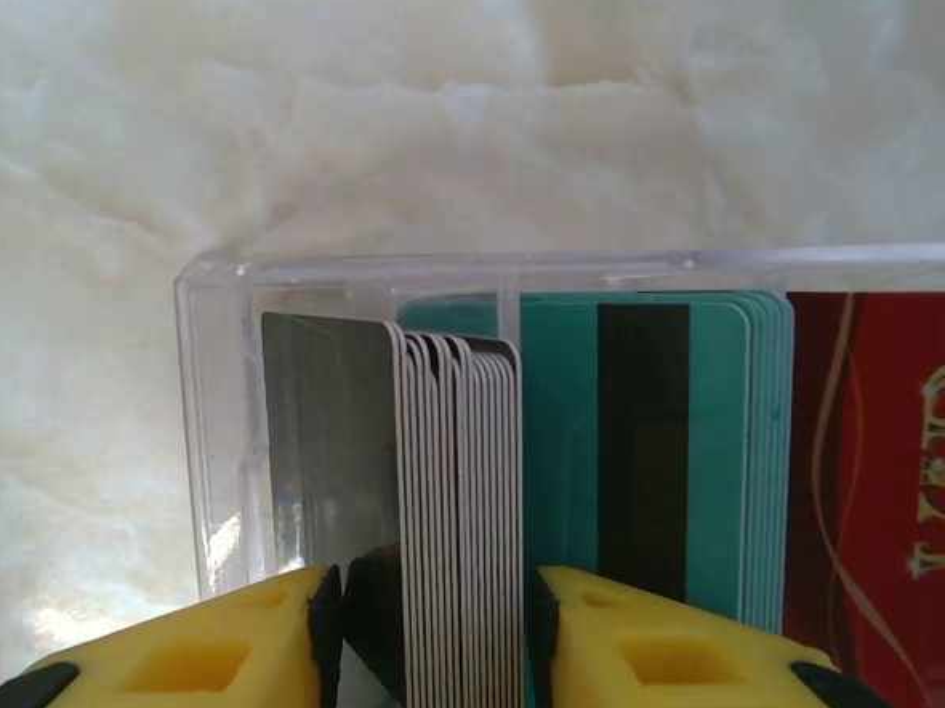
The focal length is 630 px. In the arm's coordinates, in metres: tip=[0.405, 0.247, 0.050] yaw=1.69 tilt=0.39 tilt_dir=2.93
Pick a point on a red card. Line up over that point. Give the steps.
Red card: pixel (865, 449)
Spot straight below the gripper: (437, 597)
Offset right in the image ≈ 0.062 m
Offset up in the image ≈ 0.023 m
Image right, in the arm's axes = (cos(yaw), sin(yaw)) = (cos(1.69), sin(1.69)) = (-0.119, 0.993)
Image up, in the arm's axes = (-sin(yaw), cos(yaw)) = (-0.993, -0.119)
Move = offset right · image right + offset up · image up = 0.062 · (-0.119, 0.993) + 0.023 · (-0.993, -0.119) = (-0.030, 0.059) m
Target = tip + move = (0.405, 0.247) + (-0.030, 0.059) = (0.375, 0.306) m
Distance to move = √((-0.030)² + 0.059²) = 0.066 m
Already lined up (within 0.02 m)? 0.066 ≥ 0.02, so no
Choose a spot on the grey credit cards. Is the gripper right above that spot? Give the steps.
Grey credit cards: pixel (457, 497)
Spot straight below the gripper: (437, 597)
Offset right in the image ≈ 0.000 m
Offset up in the image ≈ 0.020 m
Image right, in the arm's axes = (cos(yaw), sin(yaw)) = (cos(1.69), sin(1.69)) = (-0.119, 0.993)
Image up, in the arm's axes = (-sin(yaw), cos(yaw)) = (-0.993, -0.119)
Move = offset right · image right + offset up · image up = 0.000 · (-0.119, 0.993) + 0.020 · (-0.993, -0.119) = (-0.020, -0.002) m
Target = tip + move = (0.405, 0.247) + (-0.020, -0.002) = (0.385, 0.245) m
Distance to move = √((-0.020)² + (-0.002)²) = 0.02010 m
Lined up (within 0.02 m)? 0.02010 ≥ 0.02, so no
